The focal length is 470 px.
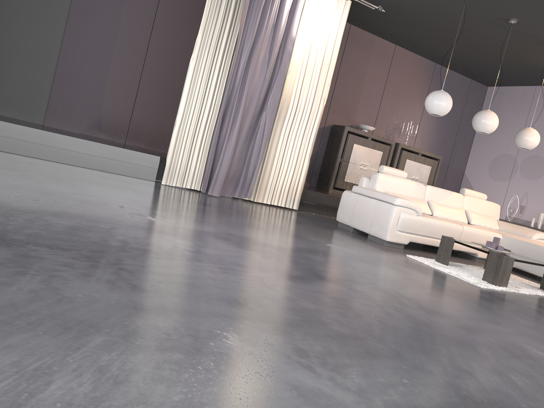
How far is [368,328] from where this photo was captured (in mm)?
2037

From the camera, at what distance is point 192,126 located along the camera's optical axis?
5.47 m

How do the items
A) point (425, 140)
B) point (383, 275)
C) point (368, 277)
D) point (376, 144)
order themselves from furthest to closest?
point (425, 140) > point (376, 144) > point (383, 275) > point (368, 277)

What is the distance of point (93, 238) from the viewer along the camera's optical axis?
236 cm

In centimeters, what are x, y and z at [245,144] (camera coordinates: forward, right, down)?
(572, -32, -44)

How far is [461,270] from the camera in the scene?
452cm

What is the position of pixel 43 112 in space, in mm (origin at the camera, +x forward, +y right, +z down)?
(5779, -2809, -840)

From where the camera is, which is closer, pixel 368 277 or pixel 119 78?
pixel 368 277

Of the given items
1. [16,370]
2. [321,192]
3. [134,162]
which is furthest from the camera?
[321,192]

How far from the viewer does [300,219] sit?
5420 mm

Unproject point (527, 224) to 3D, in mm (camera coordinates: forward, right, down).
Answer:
(8021, 4351, 745)

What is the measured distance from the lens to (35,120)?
5.76m

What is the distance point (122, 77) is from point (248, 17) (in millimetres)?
1886

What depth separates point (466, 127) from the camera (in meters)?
9.17

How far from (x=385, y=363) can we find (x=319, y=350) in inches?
10.0

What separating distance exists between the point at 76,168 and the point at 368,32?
16.9 feet

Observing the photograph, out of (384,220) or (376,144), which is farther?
(376,144)

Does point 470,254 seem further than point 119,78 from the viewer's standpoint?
No

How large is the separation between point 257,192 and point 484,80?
18.0ft

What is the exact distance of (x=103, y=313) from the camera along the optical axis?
1.50 m

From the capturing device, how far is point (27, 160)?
458 centimetres

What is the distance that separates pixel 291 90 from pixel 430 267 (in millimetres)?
2840

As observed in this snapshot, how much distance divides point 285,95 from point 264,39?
77cm
